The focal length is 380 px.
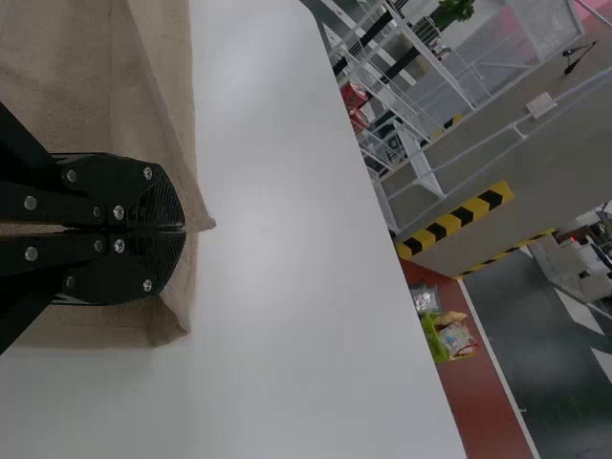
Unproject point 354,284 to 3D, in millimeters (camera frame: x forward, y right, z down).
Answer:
(498, 58, 76)

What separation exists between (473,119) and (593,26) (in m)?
0.72

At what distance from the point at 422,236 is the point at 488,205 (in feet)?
1.48

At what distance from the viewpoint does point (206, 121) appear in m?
0.47

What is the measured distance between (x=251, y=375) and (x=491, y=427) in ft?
7.93

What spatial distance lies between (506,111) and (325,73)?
5.971 ft

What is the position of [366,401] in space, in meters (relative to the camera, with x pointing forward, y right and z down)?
(0.395, 0.059, 0.184)

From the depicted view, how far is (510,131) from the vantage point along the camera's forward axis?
7.135 ft

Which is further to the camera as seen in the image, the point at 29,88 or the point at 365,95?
the point at 365,95

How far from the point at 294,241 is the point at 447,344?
1697 mm

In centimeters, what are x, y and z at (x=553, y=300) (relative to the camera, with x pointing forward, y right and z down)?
(523.4, 340.4, 103.4)

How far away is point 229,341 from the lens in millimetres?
321

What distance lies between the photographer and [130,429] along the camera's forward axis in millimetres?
238

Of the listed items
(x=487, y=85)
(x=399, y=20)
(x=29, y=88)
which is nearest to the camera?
(x=29, y=88)

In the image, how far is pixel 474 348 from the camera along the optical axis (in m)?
2.00

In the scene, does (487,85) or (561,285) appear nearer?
(487,85)

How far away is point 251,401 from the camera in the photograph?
30.4 cm

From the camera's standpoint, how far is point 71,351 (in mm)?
239

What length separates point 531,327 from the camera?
3837 millimetres

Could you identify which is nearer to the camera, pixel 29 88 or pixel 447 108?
pixel 29 88

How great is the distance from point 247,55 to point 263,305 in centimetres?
47.9

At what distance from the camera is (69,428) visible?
0.22m

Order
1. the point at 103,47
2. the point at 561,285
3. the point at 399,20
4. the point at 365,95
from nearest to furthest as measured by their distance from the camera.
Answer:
the point at 103,47 → the point at 399,20 → the point at 365,95 → the point at 561,285
